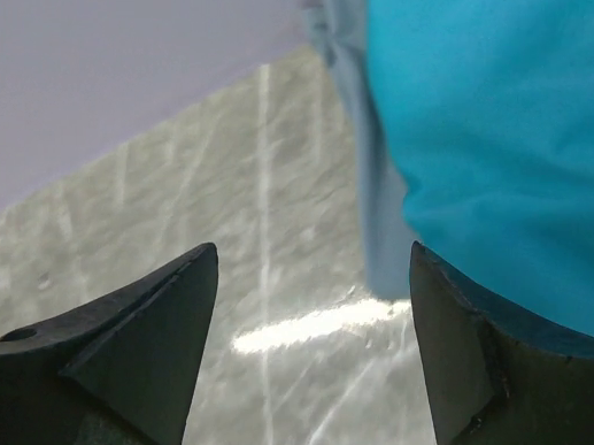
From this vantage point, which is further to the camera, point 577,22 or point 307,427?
point 307,427

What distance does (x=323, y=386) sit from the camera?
0.29 m

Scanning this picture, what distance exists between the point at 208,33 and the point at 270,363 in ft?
0.73

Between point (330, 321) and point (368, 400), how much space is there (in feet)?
0.17

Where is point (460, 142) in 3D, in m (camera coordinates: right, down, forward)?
(0.077, -0.038, 0.205)

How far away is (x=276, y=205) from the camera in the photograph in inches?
12.39

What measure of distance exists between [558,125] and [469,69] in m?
0.05

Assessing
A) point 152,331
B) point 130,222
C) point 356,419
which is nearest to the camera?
point 152,331

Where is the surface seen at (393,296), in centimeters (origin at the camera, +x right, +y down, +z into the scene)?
(5.3, 4.0, 24.6)

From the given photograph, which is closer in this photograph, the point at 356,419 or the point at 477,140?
the point at 477,140

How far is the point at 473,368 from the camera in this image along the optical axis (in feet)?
0.27

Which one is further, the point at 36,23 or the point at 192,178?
the point at 192,178

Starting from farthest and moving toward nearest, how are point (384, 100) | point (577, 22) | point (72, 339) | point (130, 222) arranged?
1. point (130, 222)
2. point (384, 100)
3. point (577, 22)
4. point (72, 339)

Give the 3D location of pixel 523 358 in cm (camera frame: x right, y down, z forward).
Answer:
(3.2, 1.9, 6.2)

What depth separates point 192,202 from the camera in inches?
13.83

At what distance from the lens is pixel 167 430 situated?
108 mm

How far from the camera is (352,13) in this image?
249 millimetres

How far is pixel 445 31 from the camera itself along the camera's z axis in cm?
21.0

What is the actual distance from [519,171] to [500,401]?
5.97 inches

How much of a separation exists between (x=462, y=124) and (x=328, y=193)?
0.11 m

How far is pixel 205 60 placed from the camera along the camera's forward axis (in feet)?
1.05

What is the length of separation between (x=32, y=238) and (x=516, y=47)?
1.445ft

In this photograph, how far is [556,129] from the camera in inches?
7.23
